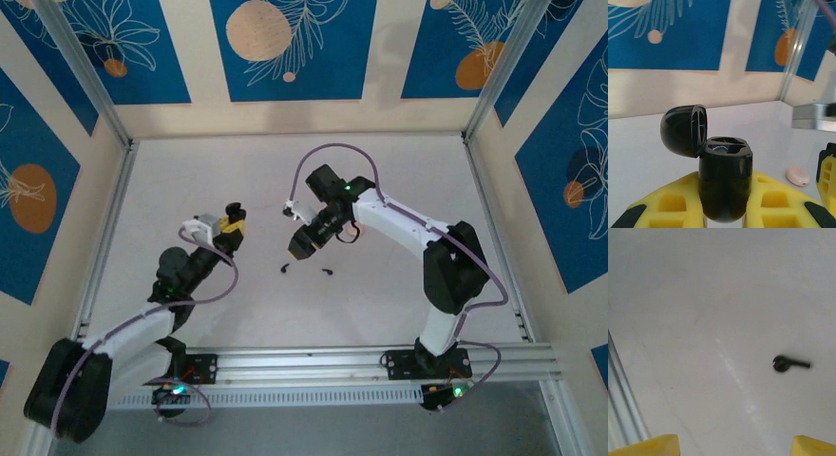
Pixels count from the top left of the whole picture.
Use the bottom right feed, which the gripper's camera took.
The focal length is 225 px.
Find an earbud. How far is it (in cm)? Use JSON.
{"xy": [789, 364], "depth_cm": 20.2}
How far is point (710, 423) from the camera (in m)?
0.25
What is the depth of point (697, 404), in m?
0.26
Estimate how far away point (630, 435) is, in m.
0.32
